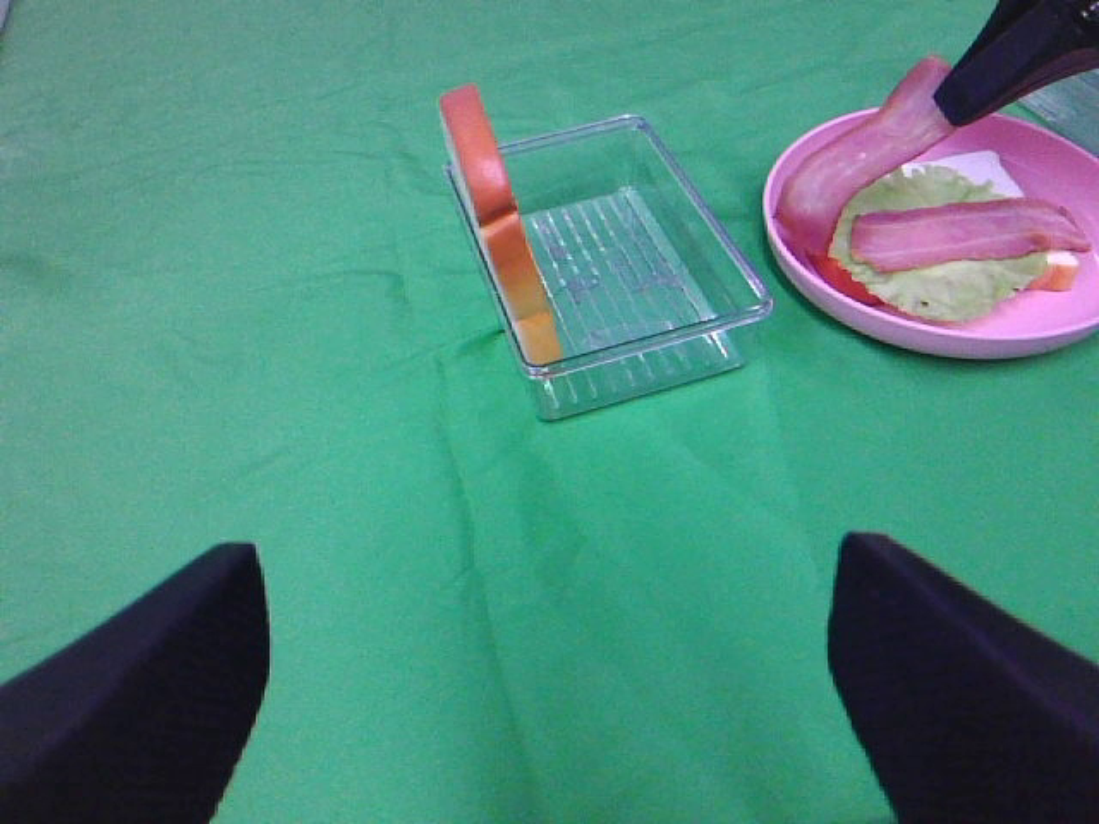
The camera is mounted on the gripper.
Prompt: What's the distance to the plate located at (x=1048, y=163) from the camera position, in cm? No need to be exact.
Response: 53 centimeters

Prompt: Can u tell how long the bacon strip located at (x=1013, y=227) is
In cm, please. No need to be exact.
Response: 13 centimeters

Prompt: How far apart are the plate located at (x=1048, y=163) and the bacon strip located at (x=1013, y=227) in real space, point to point, in cm? No need to be exact.
Response: 10 centimeters

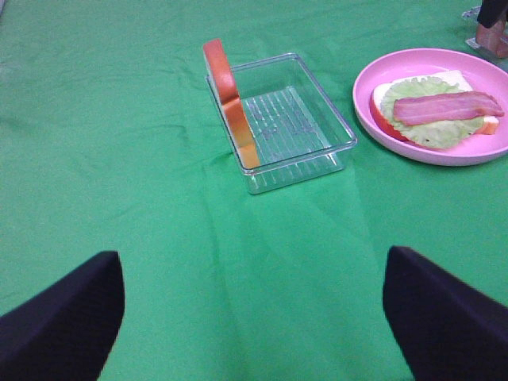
Prompt: What's the distance to the bacon strip from the camera position, in cm? No need to be exact.
Response: 47 centimeters

Prompt: How far apart are the plate located at (x=484, y=75) and the bacon strip located at (x=468, y=105) in real space, point to point, in cm? No need to be exact.
Response: 10 centimeters

